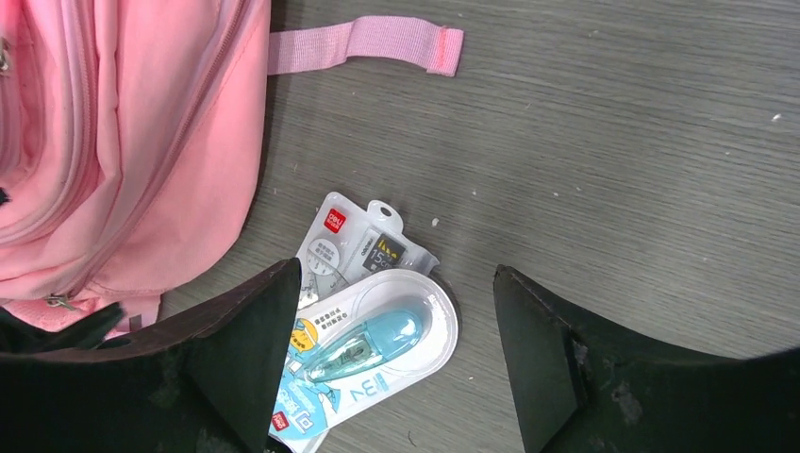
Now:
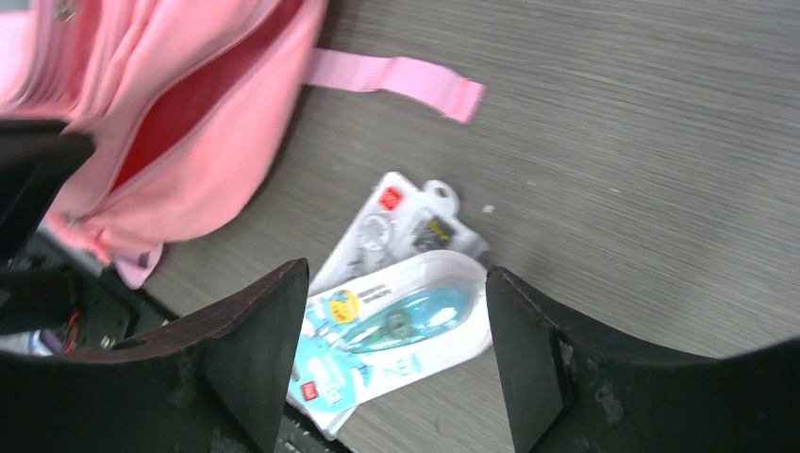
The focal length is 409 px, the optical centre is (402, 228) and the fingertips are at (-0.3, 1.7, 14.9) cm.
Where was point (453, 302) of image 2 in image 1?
[410, 321]
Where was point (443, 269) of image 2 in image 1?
[397, 288]
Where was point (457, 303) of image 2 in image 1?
[414, 322]
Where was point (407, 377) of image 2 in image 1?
[374, 396]
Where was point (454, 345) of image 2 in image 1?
[416, 362]
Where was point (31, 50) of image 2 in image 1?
out of view
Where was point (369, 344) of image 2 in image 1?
[333, 370]
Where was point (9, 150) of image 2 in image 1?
out of view
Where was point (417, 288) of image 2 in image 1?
[373, 309]
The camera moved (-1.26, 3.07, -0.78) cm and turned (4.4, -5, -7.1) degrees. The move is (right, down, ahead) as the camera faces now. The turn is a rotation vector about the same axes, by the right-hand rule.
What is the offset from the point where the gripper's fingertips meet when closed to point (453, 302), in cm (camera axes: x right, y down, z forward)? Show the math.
Match in image 1: (410, 321)
Lens distortion: small
Without the rotation = (410, 321) rotated by (-4.4, 5, 7.1) degrees = (432, 358)
Disparity in y = 358 - 302 = 56 px
Pixels from centre = 358 - 228 = 130 px
Depth = (focal length * move down - pixels from centre * move ahead) / disparity = (409 * 3.07 - 130 * (-0.78)) / 56 = (1255.63 - (-101.4)) / 56 = 1357.03 / 56 = 24.2 cm
Right of the camera = (x - centre x) * depth / focal length = (453 - 402) * 24.2 / 409 = 3.0 cm
Down from the camera = (y - centre y) * depth / focal length = (302 - 228) * 24.2 / 409 = 4.4 cm
Offset = (right, down, depth) - fingertips = (3.0, 4.4, 24.2) - (-0.3, 1.7, 14.9) = (3.3, 2.7, 9.3) cm
If I closed now, would that point be between the fingertips? no
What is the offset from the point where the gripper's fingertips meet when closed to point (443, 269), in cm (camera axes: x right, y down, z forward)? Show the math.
Match in image 1: (397, 288)
Lens distortion: small
Without the rotation = (397, 288) rotated by (-4.4, 5, 7.1) degrees = (423, 322)
Disparity in y = 322 - 269 = 53 px
Pixels from centre = 322 - 228 = 94 px
Depth = (focal length * move down - pixels from centre * move ahead) / disparity = (409 * 3.07 - 94 * (-0.78)) / 53 = (1255.63 - (-73.32)) / 53 = 1328.95 / 53 = 25.1 cm
Right of the camera = (x - centre x) * depth / focal length = (443 - 402) * 25.1 / 409 = 2.5 cm
Down from the camera = (y - centre y) * depth / focal length = (269 - 228) * 25.1 / 409 = 2.5 cm
Offset = (right, down, depth) - fingertips = (2.5, 2.5, 25.1) - (-0.3, 1.7, 14.9) = (2.8, 0.8, 10.2) cm
If I closed now, would that point be between the fingertips? no
